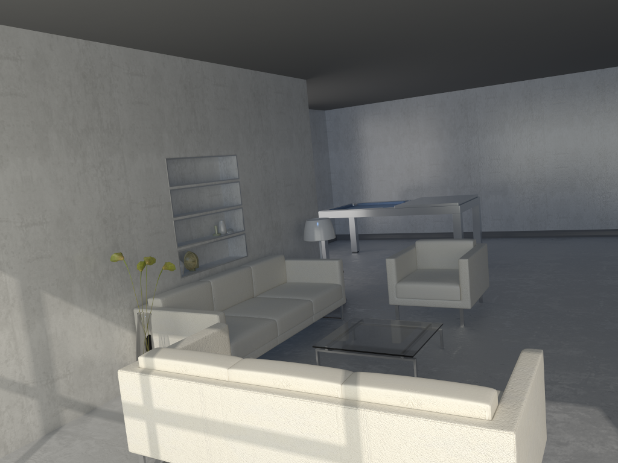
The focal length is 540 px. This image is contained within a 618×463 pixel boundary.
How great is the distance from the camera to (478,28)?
4424 mm

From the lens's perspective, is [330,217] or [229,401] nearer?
[229,401]

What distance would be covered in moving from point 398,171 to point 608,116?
3361 millimetres

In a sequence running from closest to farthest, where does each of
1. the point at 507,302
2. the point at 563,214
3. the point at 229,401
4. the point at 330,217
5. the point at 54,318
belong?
the point at 229,401 → the point at 54,318 → the point at 507,302 → the point at 330,217 → the point at 563,214

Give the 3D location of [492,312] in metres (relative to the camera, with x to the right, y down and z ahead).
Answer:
(1.70, 0.75, 4.96)

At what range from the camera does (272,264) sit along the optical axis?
16.9 ft

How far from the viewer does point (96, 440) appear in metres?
3.21

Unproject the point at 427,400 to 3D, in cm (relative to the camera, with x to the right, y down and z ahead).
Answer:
(43, 61, 194)

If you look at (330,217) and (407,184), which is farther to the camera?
(407,184)

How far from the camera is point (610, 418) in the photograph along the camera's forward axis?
290cm

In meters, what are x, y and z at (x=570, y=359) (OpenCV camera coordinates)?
(1.82, 0.89, 3.74)

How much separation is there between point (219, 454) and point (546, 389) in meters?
2.08

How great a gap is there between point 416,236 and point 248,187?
16.8 feet

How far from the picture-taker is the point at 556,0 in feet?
12.4

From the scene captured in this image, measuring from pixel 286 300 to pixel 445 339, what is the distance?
1.35 meters

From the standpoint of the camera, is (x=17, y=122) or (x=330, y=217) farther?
(x=330, y=217)

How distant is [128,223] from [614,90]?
726 centimetres

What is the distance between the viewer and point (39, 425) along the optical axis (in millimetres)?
3311

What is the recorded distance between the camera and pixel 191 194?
4.84 meters

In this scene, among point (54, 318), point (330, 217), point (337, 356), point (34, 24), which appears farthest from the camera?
point (330, 217)

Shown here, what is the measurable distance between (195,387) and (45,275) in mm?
1549

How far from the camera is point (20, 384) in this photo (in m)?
3.21

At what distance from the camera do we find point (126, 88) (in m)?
3.95
